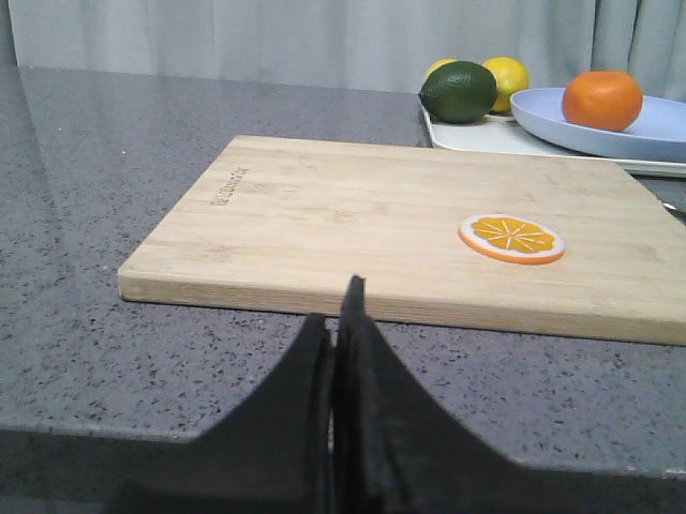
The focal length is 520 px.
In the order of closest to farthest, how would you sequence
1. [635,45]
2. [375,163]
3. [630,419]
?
[630,419] < [375,163] < [635,45]

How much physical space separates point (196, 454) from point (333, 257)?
0.215 m

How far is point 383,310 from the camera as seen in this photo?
254mm

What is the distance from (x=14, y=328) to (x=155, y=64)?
0.608m

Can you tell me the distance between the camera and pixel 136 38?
0.745 meters

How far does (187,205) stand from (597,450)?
0.828 ft

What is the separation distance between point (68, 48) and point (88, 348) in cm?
67.8

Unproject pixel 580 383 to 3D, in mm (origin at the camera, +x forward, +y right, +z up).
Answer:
(224, 100, -64)

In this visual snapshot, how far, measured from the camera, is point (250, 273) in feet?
0.852

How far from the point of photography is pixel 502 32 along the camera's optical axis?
0.722 metres

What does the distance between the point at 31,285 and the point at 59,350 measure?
2.42 inches

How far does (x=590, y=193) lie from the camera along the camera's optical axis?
383mm

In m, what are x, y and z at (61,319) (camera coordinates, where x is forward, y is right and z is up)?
(0.245, -0.130, -0.040)

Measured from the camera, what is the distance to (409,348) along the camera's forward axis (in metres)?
0.239

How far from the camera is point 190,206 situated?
1.071 feet

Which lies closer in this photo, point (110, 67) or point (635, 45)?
point (635, 45)

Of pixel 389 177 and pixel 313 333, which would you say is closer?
pixel 313 333

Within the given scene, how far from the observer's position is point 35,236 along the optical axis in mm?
315

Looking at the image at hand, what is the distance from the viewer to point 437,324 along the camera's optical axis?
0.256 metres

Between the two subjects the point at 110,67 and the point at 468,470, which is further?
the point at 110,67

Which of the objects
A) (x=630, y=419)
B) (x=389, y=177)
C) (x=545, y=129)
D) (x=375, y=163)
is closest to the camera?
(x=630, y=419)

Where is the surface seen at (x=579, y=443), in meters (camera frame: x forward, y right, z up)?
(0.195, 0.087, -0.078)

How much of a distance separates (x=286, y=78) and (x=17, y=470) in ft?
2.119
